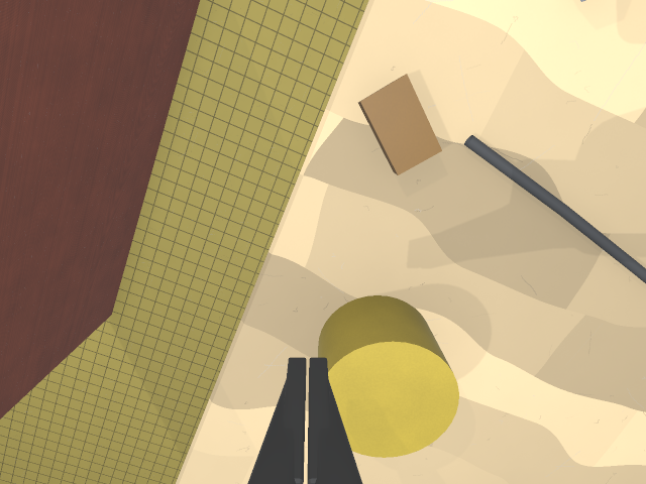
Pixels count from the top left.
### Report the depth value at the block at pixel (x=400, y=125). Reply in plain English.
The block at pixel (x=400, y=125) appears at a camera distance of 15.2 centimeters.

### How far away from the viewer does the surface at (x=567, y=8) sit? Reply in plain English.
The camera's distance to the surface at (x=567, y=8) comes out to 14.9 centimeters.

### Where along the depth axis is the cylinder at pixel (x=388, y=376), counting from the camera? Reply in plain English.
The cylinder at pixel (x=388, y=376) lies at roughly 15.3 centimeters from the camera.

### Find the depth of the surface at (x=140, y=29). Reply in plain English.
Looking through the camera, the surface at (x=140, y=29) is about 60.7 centimeters away.

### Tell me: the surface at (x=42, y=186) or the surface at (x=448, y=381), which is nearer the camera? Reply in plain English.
Comparing the surface at (x=42, y=186) and the surface at (x=448, y=381), the smaller distance from the camera belongs to the surface at (x=448, y=381).

